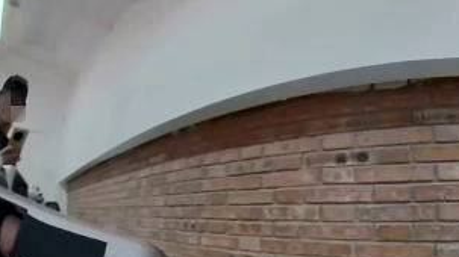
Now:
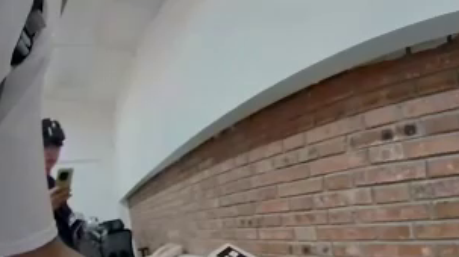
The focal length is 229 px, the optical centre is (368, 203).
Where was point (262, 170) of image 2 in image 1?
[215, 174]
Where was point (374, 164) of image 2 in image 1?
[326, 183]
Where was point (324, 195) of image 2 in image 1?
[274, 208]
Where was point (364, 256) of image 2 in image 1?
out of view
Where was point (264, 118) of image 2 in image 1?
[226, 124]
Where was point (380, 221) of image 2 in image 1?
[325, 238]
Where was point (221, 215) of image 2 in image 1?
[165, 214]
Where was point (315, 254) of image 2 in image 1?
out of view
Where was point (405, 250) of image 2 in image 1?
out of view
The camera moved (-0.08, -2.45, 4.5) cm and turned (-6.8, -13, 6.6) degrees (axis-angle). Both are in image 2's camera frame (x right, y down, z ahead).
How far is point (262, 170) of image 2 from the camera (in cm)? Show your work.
Match in image 1: (215, 174)
Lens distortion: too large to triangulate
Depth by eye ≈ 90.9 cm
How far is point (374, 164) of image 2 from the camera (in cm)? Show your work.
Match in image 1: (326, 183)
Lens distortion: small
Corrected for the turn = (326, 183) rotated by (6.8, 13, -6.6) degrees = (375, 158)
Disparity in y = 158 - 164 = -6 px, too small to triangulate
Depth by eye ≈ 68.1 cm
